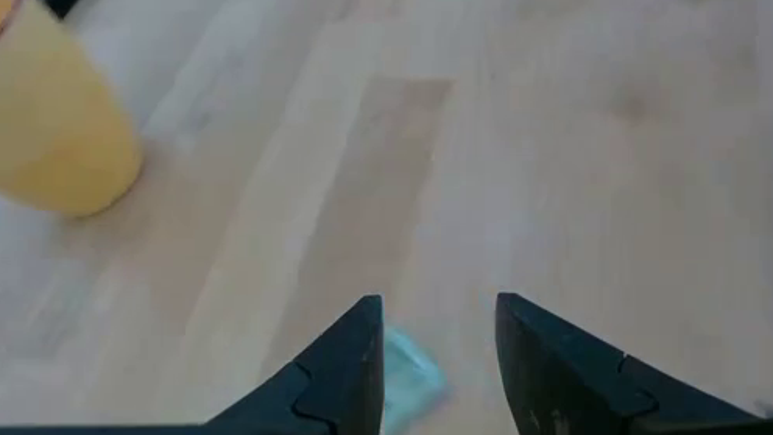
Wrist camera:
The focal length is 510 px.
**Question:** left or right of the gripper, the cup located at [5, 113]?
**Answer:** Left.

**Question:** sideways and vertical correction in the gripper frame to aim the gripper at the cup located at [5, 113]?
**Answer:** 174 millimeters left / 26 millimeters up.

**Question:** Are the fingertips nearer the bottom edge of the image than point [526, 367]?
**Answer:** No.

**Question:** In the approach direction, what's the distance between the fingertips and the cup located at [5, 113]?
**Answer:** 118 millimeters.

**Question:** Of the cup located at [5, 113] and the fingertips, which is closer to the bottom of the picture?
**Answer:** The fingertips.

